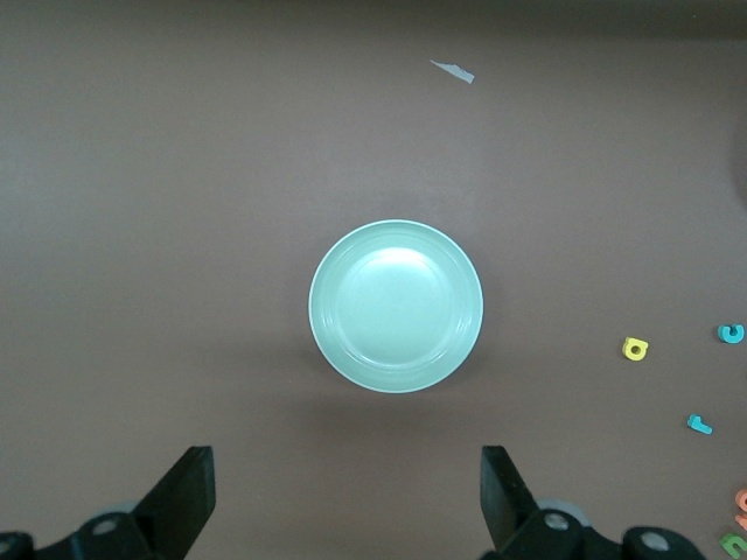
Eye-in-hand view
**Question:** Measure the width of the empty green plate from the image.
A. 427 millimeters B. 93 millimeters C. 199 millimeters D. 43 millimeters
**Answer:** C

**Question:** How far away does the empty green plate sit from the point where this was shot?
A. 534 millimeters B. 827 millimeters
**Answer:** A

